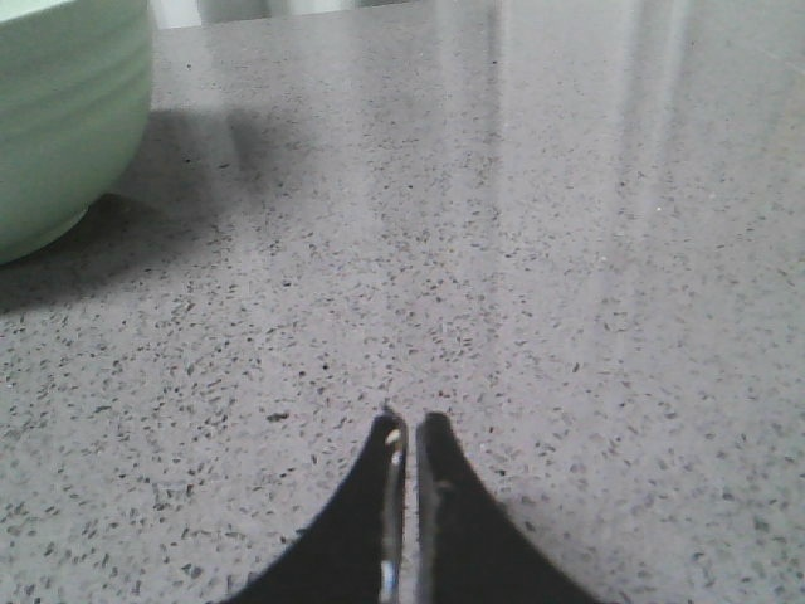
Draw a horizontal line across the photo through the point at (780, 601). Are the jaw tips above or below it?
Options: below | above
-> above
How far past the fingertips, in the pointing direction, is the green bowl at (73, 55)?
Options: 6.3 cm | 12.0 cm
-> 12.0 cm
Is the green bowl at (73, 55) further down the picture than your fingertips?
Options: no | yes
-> no
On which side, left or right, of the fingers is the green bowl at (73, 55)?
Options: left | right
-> left
